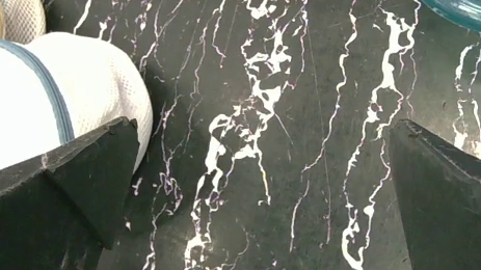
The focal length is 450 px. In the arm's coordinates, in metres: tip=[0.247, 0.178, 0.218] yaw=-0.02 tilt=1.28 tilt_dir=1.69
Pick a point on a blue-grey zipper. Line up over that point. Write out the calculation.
Blue-grey zipper: pixel (57, 102)
Spot straight below the gripper: (391, 192)
Error right in the image ≈ -0.201 m
Error up in the image ≈ 0.061 m
Image right, in the arm's axes = (cos(yaw), sin(yaw)) = (cos(-0.02), sin(-0.02)) = (1.000, -0.020)
Image up, in the arm's axes = (-sin(yaw), cos(yaw)) = (0.020, 1.000)
Move = error right × image right + error up × image up = -0.201 × (1.000, -0.020) + 0.061 × (0.020, 1.000) = (-0.200, 0.065) m
Goal = tip + move = (0.247, 0.178) + (-0.200, 0.065) = (0.047, 0.243) m
Distance to move = √((-0.200)² + 0.065²) = 0.210 m
Already lined up (within 0.02 m)? 0.210 ≥ 0.02, so no
